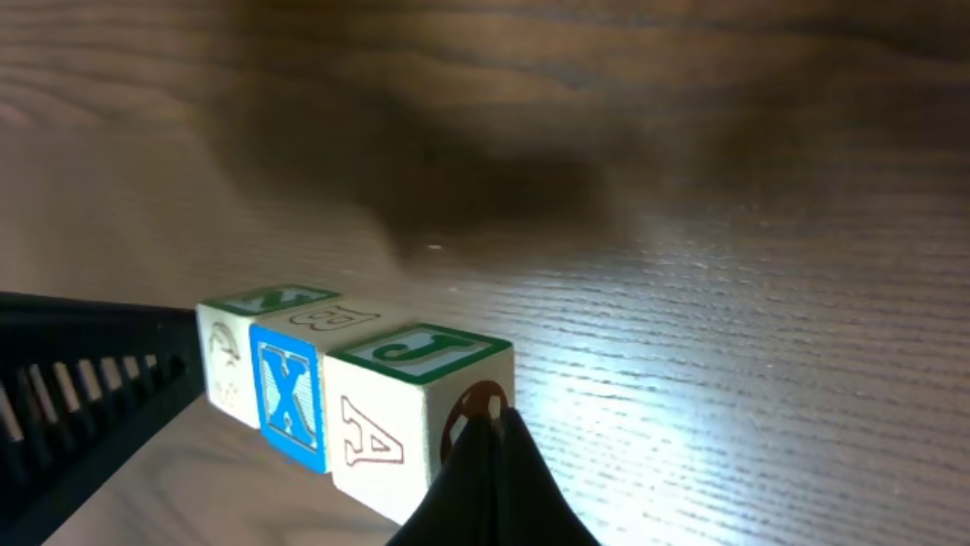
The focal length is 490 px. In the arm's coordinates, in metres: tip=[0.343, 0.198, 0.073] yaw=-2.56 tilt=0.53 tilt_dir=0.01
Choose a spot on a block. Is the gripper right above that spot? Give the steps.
Block: at (379, 433)
Where the gripper would land: (587, 341)
Error right in the picture: about -0.017 m
Error up in the picture: about 0.003 m
Picture right, in the arm's axes = (cos(yaw), sin(yaw)) = (cos(-2.56), sin(-2.56)) = (-0.836, -0.549)
Picture up, in the arm's axes = (-sin(yaw), cos(yaw)) = (0.549, -0.836)
Move = error right * picture right + error up * picture up = -0.017 * (-0.836, -0.549) + 0.003 * (0.549, -0.836) = (0.016, 0.007) m
Target = tip + move = (0.343, 0.198) + (0.016, 0.007) = (0.359, 0.205) m
Length of the move = sqrt(0.016^2 + 0.007^2) = 0.017 m
Lined up (within 0.02 m)? 0.017 < 0.02, so yes
